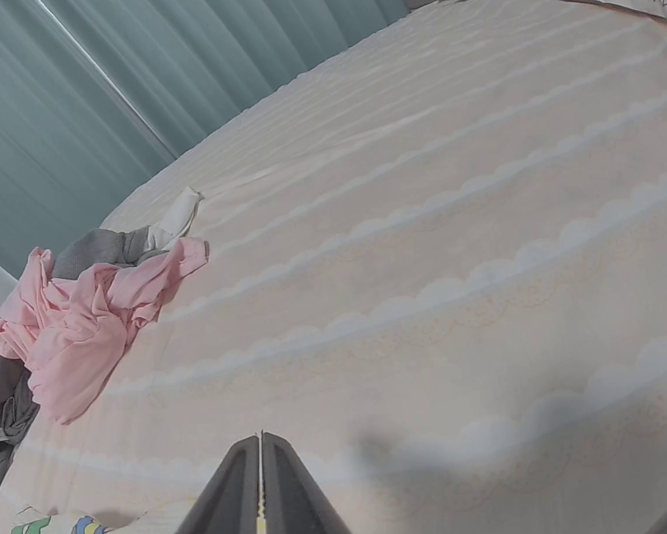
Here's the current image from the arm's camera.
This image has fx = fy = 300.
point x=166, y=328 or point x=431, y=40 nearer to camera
point x=166, y=328
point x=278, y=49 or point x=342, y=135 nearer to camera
point x=342, y=135
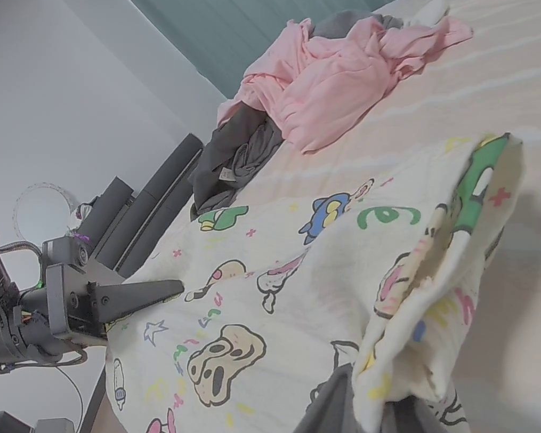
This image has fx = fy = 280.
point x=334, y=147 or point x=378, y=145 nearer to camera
point x=378, y=145
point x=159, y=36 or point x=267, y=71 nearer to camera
point x=267, y=71
